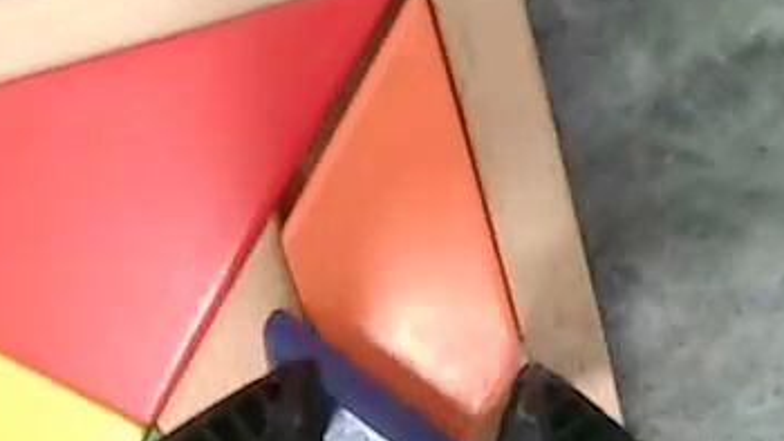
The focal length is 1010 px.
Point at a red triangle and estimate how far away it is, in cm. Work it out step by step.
Location: (68, 213)
Endpoints: (36, 75), (133, 420)
Apparent size = √((133 − 36)² + (420 − 75)²) = 358 px
Actual size ≈ 4.7 cm
Distance from the camera = focal length × actual size ÷ apparent size = 1010 × 4.7 ÷ 358 = 13.3 cm
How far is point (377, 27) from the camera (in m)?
0.11
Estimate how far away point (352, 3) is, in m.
0.11
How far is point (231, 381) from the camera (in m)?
0.13
